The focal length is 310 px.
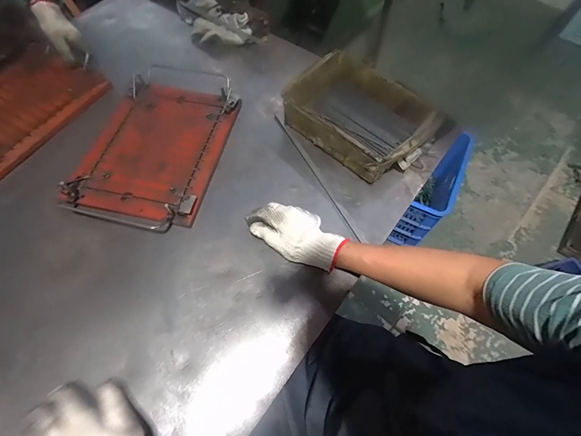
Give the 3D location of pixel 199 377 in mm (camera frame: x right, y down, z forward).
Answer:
(-126, 220, 430)

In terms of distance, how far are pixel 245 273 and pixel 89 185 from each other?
325 millimetres

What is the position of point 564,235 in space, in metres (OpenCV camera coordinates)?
(1.054, 0.067, 1.199)

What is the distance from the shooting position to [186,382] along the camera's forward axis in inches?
16.82

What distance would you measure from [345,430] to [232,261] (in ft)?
0.941

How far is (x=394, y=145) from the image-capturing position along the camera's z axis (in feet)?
1.960

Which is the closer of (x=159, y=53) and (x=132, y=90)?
(x=132, y=90)

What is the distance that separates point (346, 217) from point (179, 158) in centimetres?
32.6

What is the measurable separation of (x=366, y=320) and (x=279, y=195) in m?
0.767

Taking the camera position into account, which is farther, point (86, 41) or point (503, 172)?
point (503, 172)

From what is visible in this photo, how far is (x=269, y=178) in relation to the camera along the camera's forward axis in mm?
569

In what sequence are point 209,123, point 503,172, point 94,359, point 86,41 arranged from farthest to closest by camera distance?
point 503,172 > point 86,41 > point 209,123 > point 94,359

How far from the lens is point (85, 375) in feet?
1.391

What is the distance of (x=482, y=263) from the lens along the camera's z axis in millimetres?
365

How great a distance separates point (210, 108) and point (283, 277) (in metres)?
0.382

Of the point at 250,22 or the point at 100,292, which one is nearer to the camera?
the point at 100,292

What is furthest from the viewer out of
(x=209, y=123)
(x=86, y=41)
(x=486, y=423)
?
(x=86, y=41)

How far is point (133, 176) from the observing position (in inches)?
22.24

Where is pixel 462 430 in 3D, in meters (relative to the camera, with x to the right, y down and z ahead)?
(0.139, 0.173, 0.253)

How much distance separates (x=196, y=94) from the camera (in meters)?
0.661

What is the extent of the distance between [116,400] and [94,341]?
0.338ft

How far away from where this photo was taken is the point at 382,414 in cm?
36.3

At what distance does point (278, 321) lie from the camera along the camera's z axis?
0.471 metres
